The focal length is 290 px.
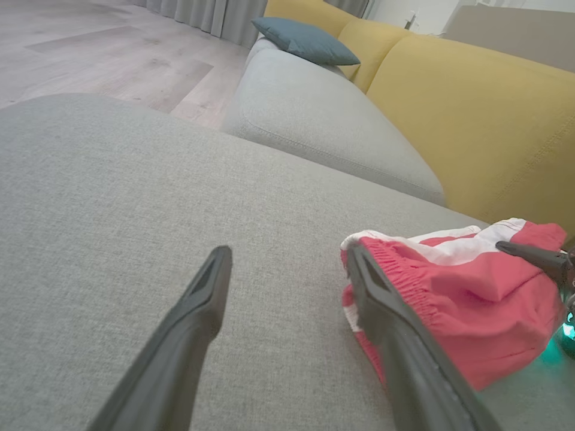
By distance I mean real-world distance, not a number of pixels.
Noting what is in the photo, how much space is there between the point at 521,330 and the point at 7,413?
1.002 feet

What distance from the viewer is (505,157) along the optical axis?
2.120 feet

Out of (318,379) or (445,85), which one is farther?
(445,85)

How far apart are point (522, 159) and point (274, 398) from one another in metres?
0.719

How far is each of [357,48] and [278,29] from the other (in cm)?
58.0

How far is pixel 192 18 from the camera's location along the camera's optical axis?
10.360 feet

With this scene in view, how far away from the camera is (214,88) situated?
5.790 feet

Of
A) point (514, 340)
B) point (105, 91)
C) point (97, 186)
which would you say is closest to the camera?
point (514, 340)

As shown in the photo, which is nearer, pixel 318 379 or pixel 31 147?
pixel 318 379

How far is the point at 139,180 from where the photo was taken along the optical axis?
0.259 metres

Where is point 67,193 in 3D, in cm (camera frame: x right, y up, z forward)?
(-16.7, 1.7, 21.9)

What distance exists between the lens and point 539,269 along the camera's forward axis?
287mm

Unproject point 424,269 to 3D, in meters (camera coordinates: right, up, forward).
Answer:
(0.084, -0.033, 0.178)

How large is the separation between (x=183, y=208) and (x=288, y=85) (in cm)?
69.1

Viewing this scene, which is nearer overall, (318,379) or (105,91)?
(318,379)

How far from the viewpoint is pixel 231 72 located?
221.5 cm

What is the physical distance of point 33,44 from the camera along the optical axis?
52.75 inches

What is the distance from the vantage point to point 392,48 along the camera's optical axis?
1435 millimetres

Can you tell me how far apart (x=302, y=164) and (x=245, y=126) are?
23.7 centimetres

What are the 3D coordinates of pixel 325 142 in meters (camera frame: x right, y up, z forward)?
(0.081, 0.155, 0.631)

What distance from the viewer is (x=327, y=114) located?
725mm

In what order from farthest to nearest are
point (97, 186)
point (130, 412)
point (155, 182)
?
point (155, 182), point (97, 186), point (130, 412)

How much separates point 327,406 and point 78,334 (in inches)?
5.64
